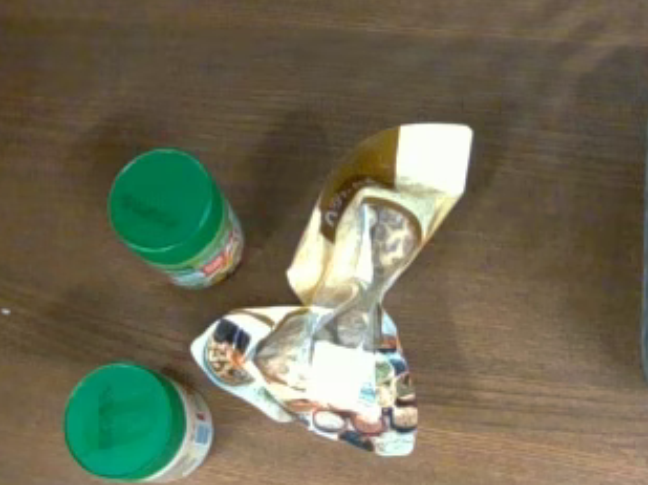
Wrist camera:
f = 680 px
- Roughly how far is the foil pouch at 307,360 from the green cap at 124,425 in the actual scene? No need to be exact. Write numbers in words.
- Eleven centimetres.
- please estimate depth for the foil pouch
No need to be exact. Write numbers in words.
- Forty centimetres.
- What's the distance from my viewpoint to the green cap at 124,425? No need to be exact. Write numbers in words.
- Thirty-eight centimetres.
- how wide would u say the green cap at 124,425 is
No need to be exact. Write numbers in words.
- Seven centimetres.
